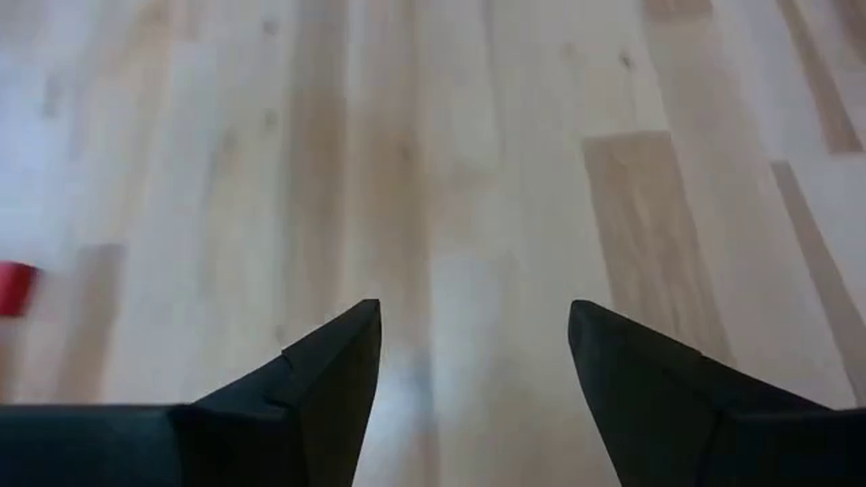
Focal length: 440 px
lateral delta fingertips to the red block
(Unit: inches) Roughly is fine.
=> left by 10 inches
